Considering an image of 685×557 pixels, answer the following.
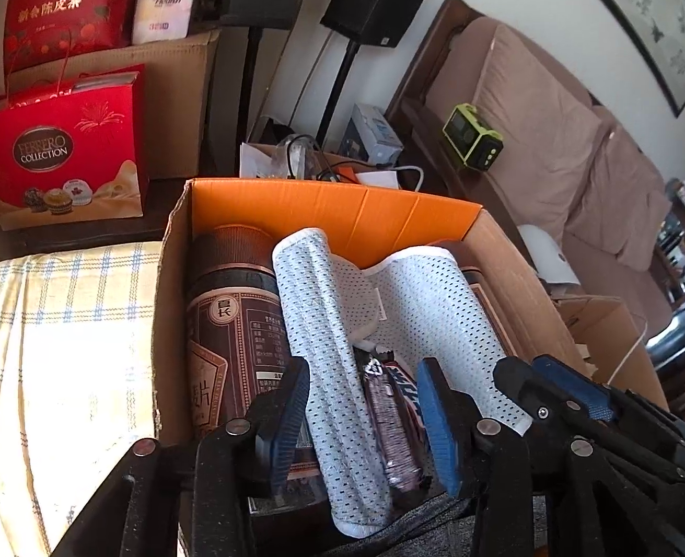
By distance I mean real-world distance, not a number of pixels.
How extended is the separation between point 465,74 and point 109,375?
885 mm

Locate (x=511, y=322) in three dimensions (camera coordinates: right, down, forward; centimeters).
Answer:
(14.0, 3.7, 24.1)

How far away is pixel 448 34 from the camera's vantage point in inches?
26.07

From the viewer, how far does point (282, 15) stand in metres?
0.416

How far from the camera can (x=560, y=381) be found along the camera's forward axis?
0.439 ft

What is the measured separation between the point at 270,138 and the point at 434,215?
64.8 cm

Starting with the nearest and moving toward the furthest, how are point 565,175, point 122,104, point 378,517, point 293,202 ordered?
point 378,517 → point 293,202 → point 122,104 → point 565,175

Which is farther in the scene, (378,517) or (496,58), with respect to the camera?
(496,58)

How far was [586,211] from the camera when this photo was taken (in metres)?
0.945

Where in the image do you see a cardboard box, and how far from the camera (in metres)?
[313,203], 0.207 metres

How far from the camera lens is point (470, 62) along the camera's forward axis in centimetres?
63.2

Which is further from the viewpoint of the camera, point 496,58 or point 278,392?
point 496,58

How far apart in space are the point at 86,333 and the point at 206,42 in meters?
0.423

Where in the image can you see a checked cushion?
(41,339)

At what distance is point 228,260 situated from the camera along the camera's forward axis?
174 mm

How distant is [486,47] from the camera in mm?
584

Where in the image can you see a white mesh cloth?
[323, 302]

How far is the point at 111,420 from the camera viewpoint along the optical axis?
152mm

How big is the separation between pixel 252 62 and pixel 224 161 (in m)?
0.290

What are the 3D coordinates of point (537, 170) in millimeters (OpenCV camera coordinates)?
(515, -294, 713)
